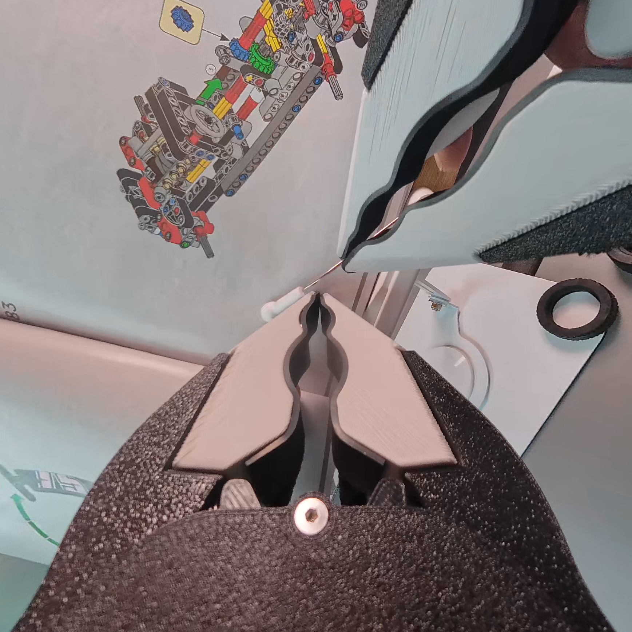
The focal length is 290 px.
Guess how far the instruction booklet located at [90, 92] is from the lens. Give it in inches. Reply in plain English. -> Along the camera's viewing axis, the instruction booklet located at [90, 92] is 5.4 inches out.
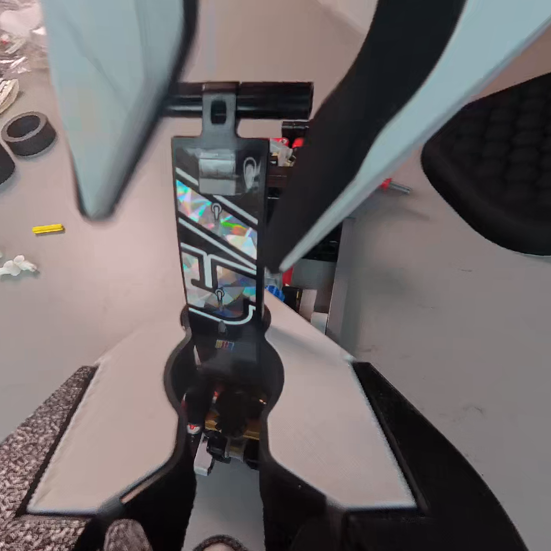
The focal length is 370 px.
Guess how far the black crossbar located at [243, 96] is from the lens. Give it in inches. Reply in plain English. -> Along the camera's viewing axis, the black crossbar located at [243, 96] is 3.4 inches out.
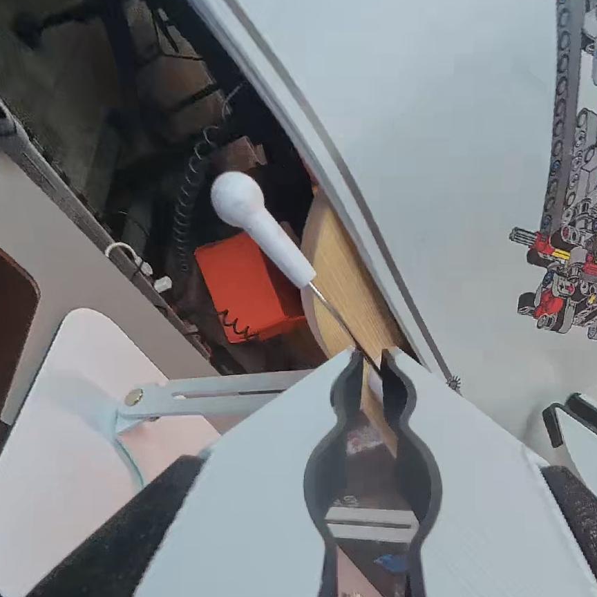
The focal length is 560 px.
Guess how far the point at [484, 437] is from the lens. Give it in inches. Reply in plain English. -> Along the camera's viewing axis, the point at [484, 437] is 3.7 inches out.
